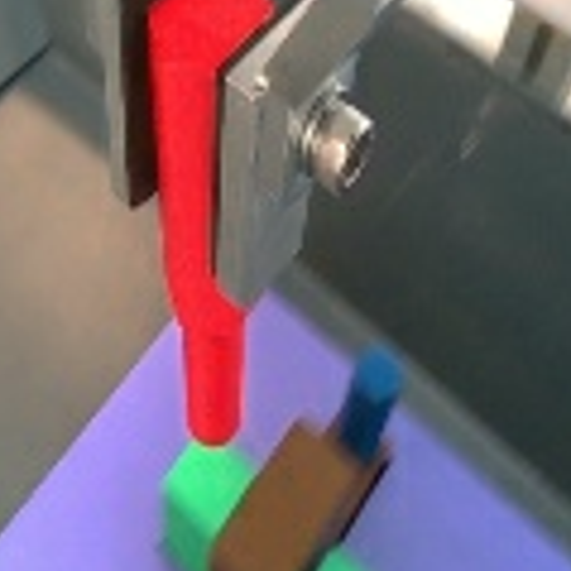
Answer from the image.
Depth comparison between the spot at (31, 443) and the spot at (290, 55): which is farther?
It would be the spot at (31, 443).
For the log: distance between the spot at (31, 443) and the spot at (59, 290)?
About 8.8 centimeters, straight-line.
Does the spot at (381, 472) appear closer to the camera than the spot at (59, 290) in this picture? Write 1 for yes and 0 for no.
1
